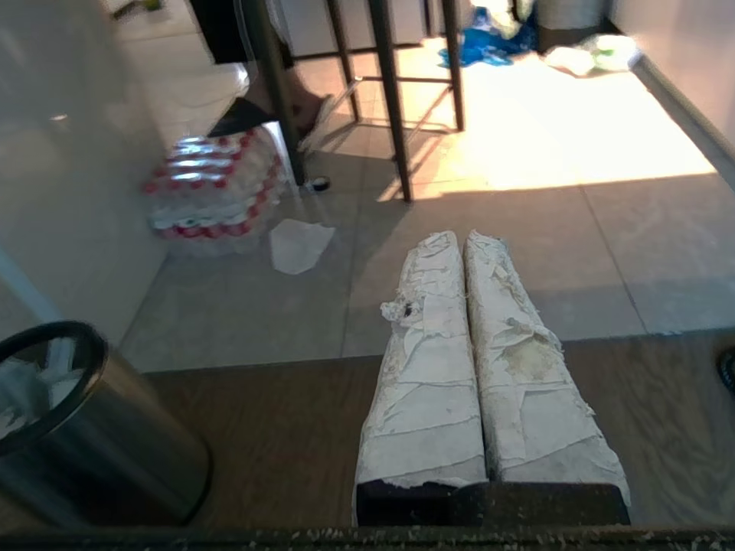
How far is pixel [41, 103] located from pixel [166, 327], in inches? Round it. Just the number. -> 20
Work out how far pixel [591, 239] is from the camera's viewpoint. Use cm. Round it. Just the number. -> 112
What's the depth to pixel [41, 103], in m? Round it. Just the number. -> 0.99
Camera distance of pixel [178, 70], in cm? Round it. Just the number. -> 249
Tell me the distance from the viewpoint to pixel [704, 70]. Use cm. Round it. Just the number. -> 125
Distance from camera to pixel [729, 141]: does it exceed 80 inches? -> no
